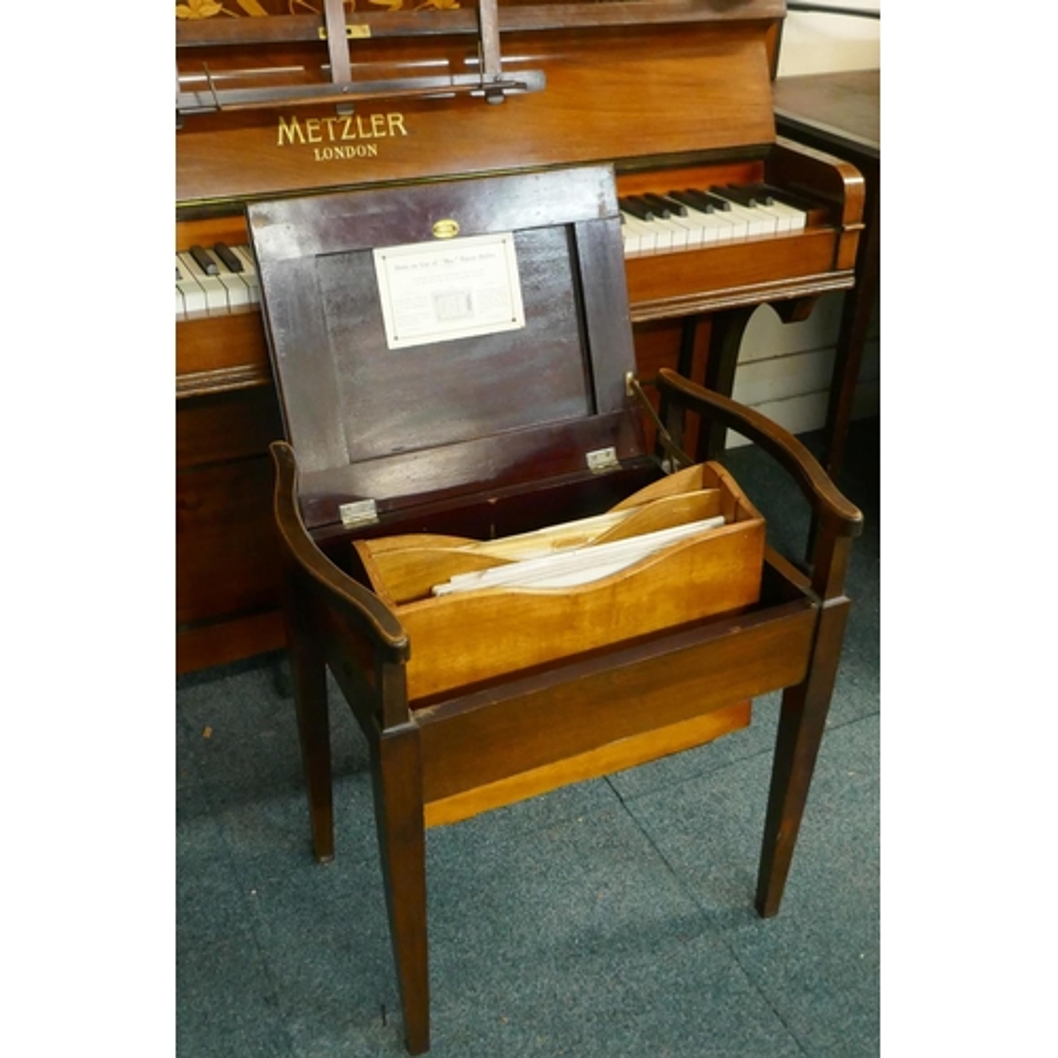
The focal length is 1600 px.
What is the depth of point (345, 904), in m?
2.263
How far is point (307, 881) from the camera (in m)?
2.298
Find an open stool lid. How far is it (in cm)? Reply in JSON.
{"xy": [447, 335], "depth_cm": 212.2}
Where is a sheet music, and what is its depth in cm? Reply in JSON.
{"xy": [576, 561], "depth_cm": 191.9}
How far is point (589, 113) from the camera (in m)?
2.446
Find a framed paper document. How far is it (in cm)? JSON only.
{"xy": [449, 290], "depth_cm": 211.3}
